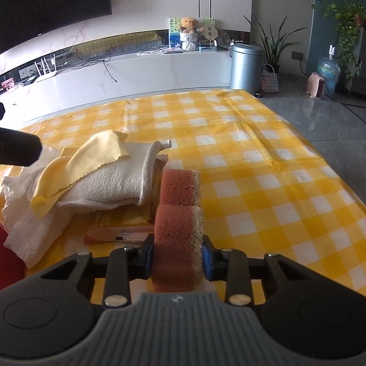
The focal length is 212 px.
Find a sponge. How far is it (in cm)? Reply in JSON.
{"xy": [177, 225], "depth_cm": 12.0}
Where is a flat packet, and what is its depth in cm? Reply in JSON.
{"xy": [123, 225], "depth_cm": 19.5}
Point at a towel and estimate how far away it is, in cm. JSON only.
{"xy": [114, 183], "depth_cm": 17.9}
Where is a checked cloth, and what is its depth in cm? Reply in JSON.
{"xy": [266, 175], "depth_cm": 27.3}
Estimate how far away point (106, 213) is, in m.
0.204
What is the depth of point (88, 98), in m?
1.416
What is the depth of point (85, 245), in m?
0.207
